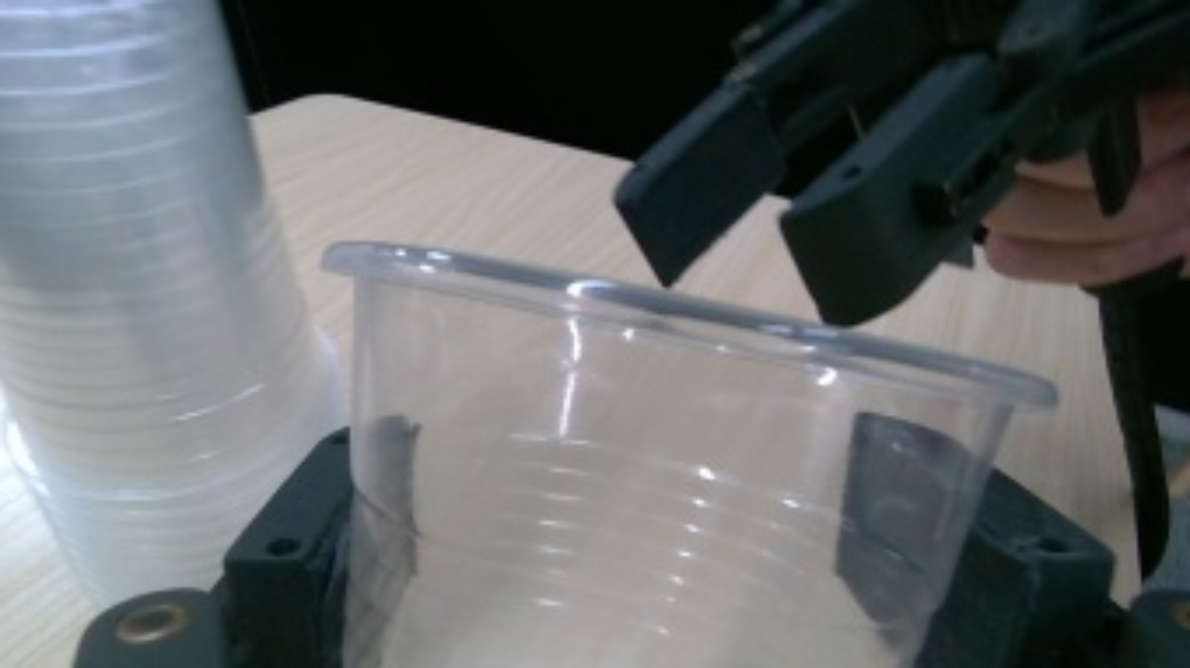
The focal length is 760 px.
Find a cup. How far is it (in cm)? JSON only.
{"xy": [642, 603], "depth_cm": 6.2}
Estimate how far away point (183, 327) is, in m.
0.14
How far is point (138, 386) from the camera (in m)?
0.14
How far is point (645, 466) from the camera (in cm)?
6.0
